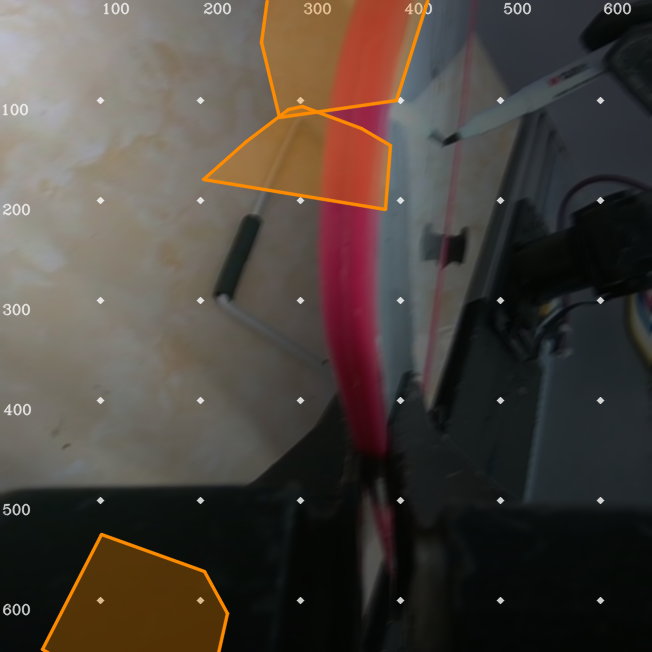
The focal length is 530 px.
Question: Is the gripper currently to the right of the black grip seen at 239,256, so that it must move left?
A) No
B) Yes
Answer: B)

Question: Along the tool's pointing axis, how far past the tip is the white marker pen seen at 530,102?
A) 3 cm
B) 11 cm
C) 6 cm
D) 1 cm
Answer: B)

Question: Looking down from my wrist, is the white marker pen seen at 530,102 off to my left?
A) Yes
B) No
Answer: B)

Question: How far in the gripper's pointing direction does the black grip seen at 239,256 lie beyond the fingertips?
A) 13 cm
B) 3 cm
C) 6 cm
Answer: A)

